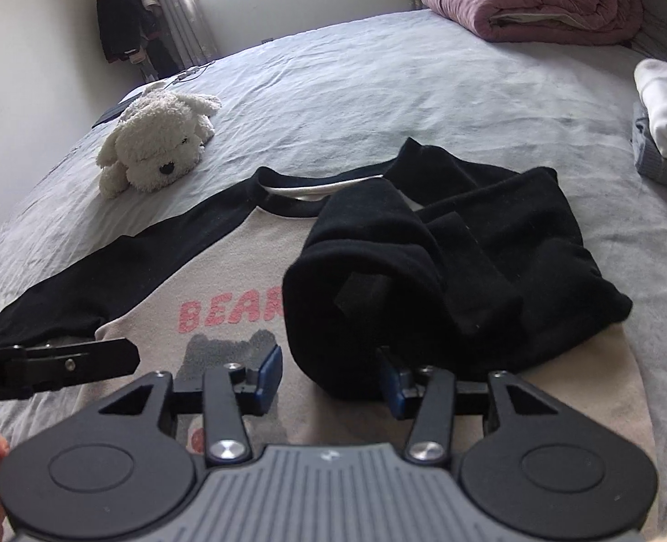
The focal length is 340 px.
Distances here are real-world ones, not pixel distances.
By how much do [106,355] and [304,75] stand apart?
639 millimetres

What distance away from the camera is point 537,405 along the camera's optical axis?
0.229 ft

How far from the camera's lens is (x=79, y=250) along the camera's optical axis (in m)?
0.370

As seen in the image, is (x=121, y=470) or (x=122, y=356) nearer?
(x=121, y=470)

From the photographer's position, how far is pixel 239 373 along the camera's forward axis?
97 mm

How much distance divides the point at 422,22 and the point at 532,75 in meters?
0.604

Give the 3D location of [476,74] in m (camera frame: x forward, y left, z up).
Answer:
(0.413, -0.215, 0.293)

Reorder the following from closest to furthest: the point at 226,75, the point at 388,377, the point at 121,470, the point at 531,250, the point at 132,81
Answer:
the point at 121,470 → the point at 388,377 → the point at 531,250 → the point at 226,75 → the point at 132,81

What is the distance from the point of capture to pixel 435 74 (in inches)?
17.56

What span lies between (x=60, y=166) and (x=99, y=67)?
1404 millimetres

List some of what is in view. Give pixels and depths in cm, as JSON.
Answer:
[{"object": "bed", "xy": [370, 82], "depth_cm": 47.2}]

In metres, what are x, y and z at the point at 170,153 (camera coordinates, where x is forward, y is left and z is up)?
(0.396, 0.217, 0.157)

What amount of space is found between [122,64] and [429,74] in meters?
2.503

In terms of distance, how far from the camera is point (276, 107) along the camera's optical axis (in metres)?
0.494

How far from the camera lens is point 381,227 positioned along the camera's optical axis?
0.542 feet

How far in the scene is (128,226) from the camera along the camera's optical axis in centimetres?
36.7

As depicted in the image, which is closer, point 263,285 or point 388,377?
point 388,377

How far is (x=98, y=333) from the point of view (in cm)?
22.4
